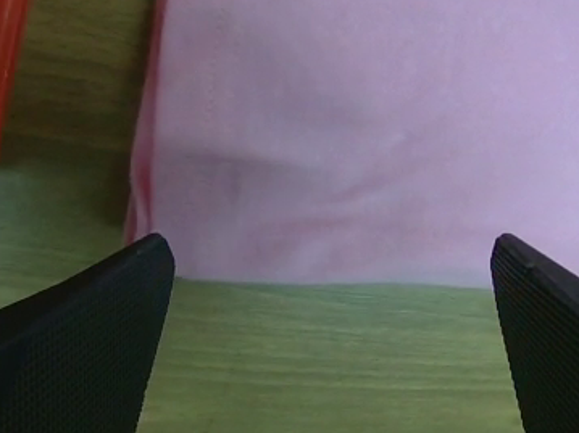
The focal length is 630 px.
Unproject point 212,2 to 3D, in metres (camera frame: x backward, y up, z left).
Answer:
(-0.171, 0.058, 0.021)

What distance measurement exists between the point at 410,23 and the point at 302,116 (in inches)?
1.71

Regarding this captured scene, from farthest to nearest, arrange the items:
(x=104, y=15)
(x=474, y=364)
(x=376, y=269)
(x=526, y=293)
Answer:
(x=474, y=364)
(x=376, y=269)
(x=104, y=15)
(x=526, y=293)

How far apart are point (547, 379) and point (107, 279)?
0.262 feet

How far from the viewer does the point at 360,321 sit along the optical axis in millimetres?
218

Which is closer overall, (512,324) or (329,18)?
(512,324)

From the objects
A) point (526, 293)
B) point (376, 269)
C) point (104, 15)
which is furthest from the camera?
point (376, 269)

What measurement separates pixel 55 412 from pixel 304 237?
0.109 metres

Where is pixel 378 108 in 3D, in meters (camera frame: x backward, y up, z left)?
(-0.190, 0.033, -0.027)

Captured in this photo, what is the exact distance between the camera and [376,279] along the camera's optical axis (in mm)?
213

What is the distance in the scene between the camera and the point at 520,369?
126 millimetres

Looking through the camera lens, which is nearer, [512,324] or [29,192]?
[512,324]

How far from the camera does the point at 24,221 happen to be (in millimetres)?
179

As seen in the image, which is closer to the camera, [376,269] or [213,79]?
[213,79]

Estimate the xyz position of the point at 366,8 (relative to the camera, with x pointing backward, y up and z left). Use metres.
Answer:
(-0.180, 0.061, -0.023)

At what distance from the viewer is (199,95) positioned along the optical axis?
0.585 feet

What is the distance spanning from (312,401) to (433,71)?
0.392 ft

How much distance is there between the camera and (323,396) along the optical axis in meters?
0.224

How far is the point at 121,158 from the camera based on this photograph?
0.180 m

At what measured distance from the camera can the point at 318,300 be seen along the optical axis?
0.692 ft

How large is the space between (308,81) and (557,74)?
0.286ft

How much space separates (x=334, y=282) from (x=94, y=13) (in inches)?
4.26

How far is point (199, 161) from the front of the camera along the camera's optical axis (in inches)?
7.26
